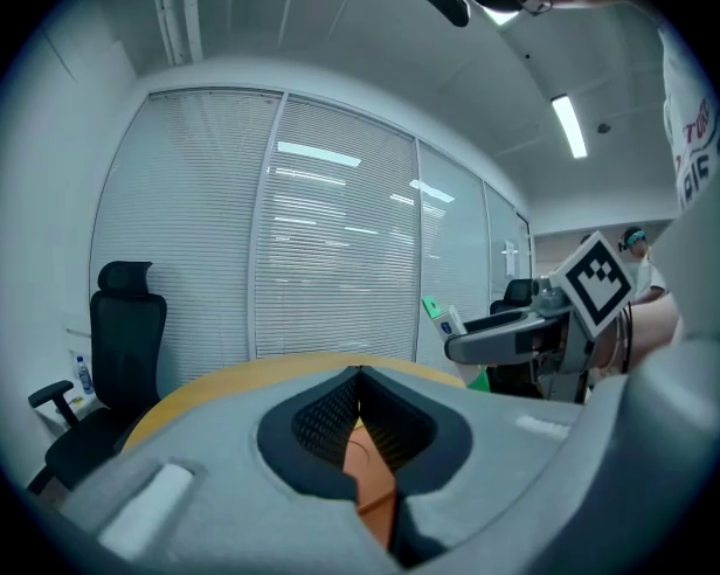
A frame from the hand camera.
From this vantage point, how far off is the point at (235, 290)? A rough figure will do. 81 cm.
If I'm looking through this camera, how far away is the point at (313, 300)? A rough figure will do. 97 cm.
Depth-wise, the point at (247, 145) or the point at (465, 306): which comes first? The point at (247, 145).
What's the camera depth reading for the point at (230, 354)? A rough figure will do. 80 cm.
What distance is the point at (359, 345) from the camera at? A rough figure will do. 110 cm.
